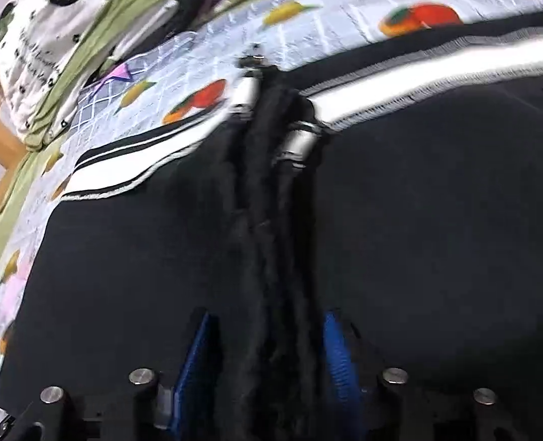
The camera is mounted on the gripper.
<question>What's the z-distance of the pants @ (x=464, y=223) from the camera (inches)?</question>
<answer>The pants @ (x=464, y=223) sits 4.3 in from the camera.</answer>
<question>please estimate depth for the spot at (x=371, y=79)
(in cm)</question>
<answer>The depth of the spot at (x=371, y=79) is 18.2 cm.</answer>
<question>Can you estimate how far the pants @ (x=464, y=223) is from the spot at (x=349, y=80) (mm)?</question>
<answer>Straight-line distance, the spot at (x=349, y=80) to the pants @ (x=464, y=223): 127 mm.</answer>
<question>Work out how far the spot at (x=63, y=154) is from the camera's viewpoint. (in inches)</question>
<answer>The z-distance from the camera to the spot at (x=63, y=154) is 18.8 in.</answer>
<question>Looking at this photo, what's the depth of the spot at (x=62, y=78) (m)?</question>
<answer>The camera is separated from the spot at (x=62, y=78) by 0.565 m.</answer>
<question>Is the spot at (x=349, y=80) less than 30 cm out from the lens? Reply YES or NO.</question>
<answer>YES</answer>
